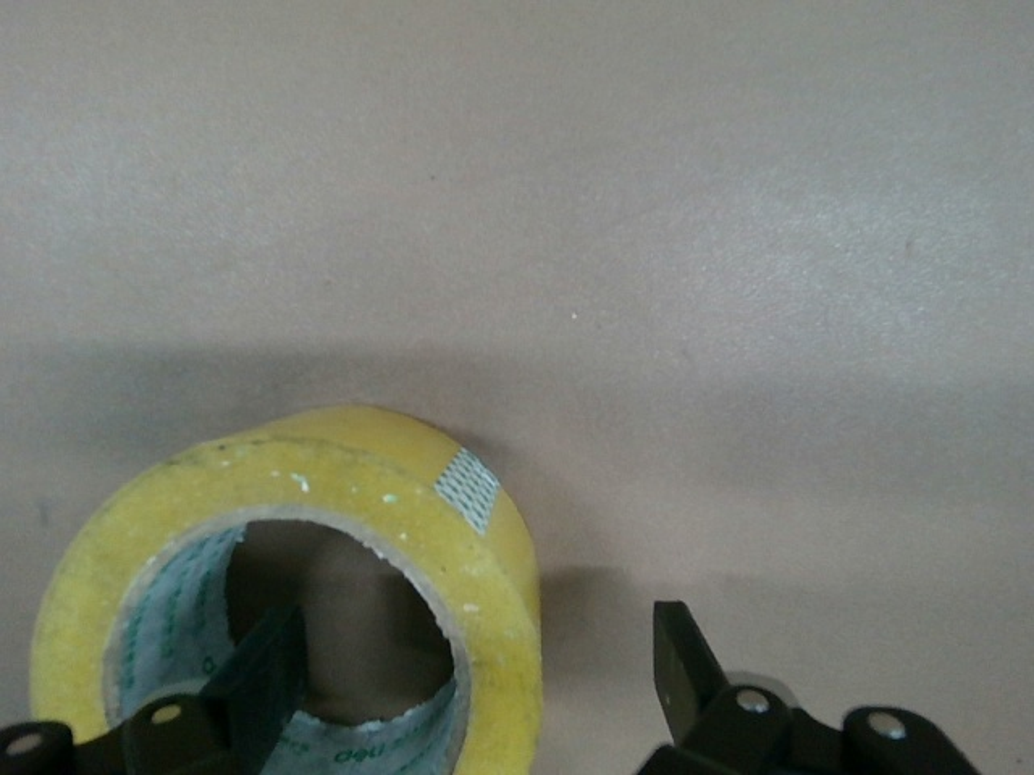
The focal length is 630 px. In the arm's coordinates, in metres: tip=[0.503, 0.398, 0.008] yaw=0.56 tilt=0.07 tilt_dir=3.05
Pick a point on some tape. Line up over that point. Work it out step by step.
Tape: pixel (131, 625)
Spot straight below the gripper: (479, 617)
Gap right in the picture ≈ -0.071 m
Gap up in the picture ≈ 0.013 m
Picture right, in the arm's axes = (cos(yaw), sin(yaw)) = (cos(0.56), sin(0.56)) = (0.847, 0.531)
Picture up, in the arm's axes = (-sin(yaw), cos(yaw)) = (-0.531, 0.847)
Move = gap right × picture right + gap up × picture up = -0.071 × (0.847, 0.531) + 0.013 × (-0.531, 0.847) = (-0.067, -0.027) m
New position = tip + move = (0.503, 0.398) + (-0.067, -0.027) = (0.436, 0.371) m
Distance to move = √((-0.067)² + (-0.027)²) = 0.072 m
Lined up already (within 0.02 m)? 0.072 ≥ 0.02, so no
